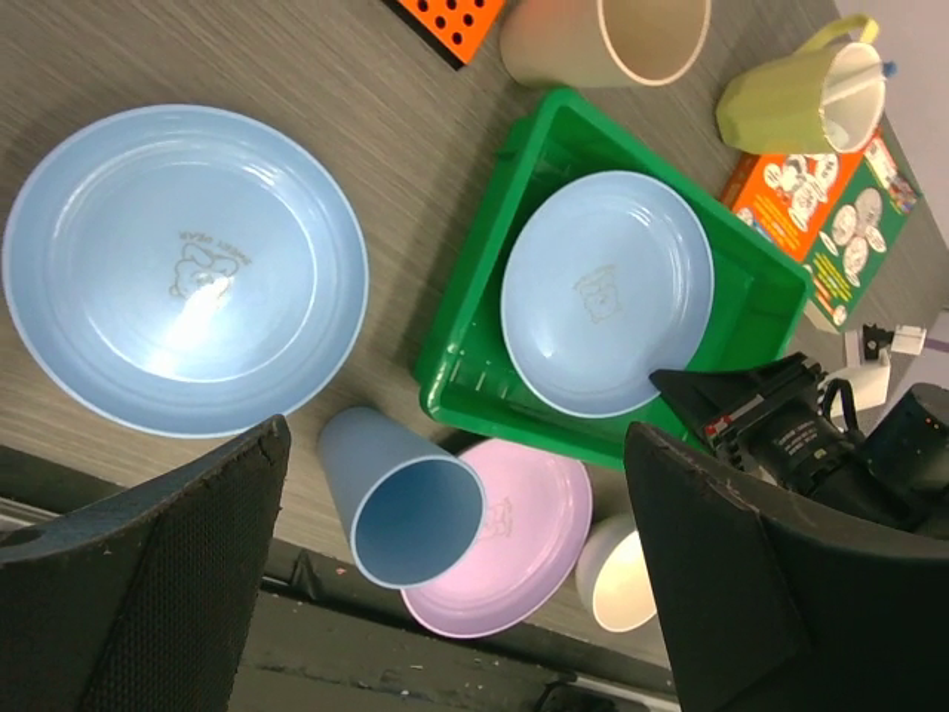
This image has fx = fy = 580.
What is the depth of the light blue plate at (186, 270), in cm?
34.4
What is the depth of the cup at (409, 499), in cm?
39.2
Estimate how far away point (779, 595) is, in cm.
7.7
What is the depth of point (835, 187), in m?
0.620
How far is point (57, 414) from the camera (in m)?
0.351
